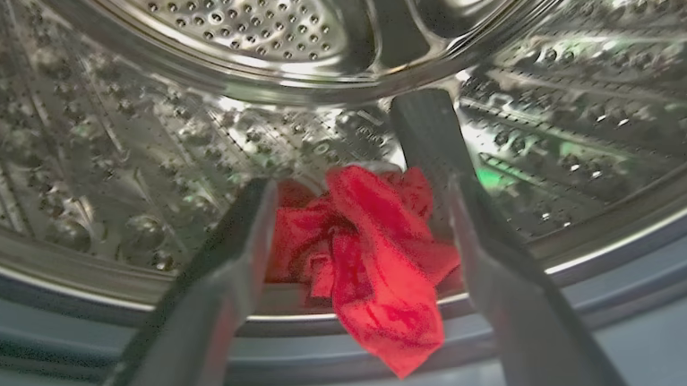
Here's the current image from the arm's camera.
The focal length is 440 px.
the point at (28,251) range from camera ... 158 mm.
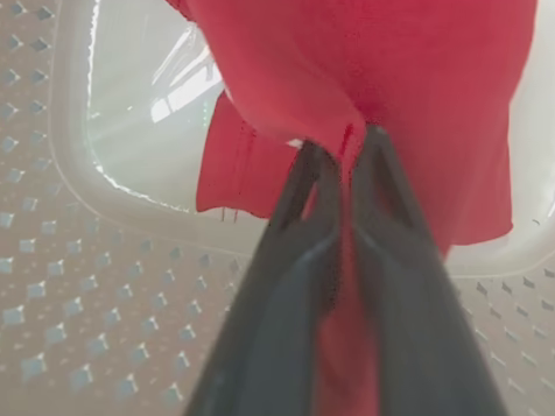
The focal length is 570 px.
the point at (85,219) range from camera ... 239 mm.
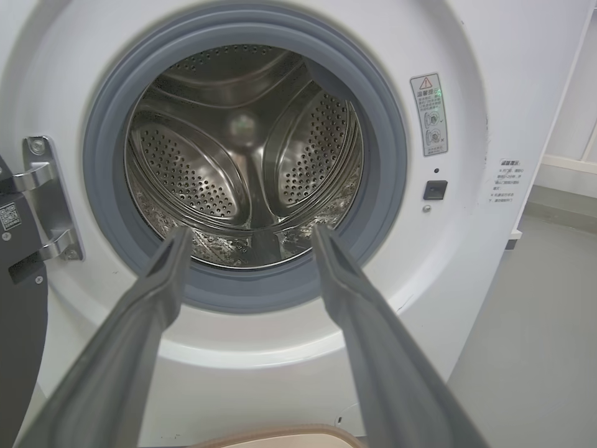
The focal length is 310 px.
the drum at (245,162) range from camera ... 698 mm.
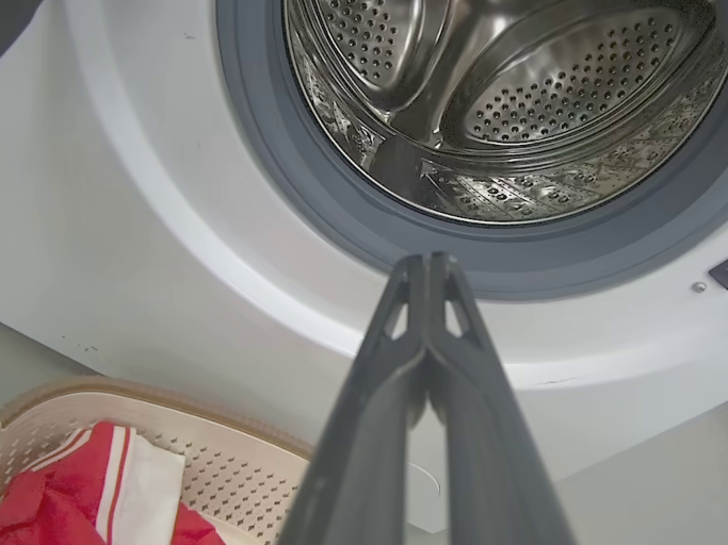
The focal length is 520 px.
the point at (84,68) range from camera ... 330 mm.
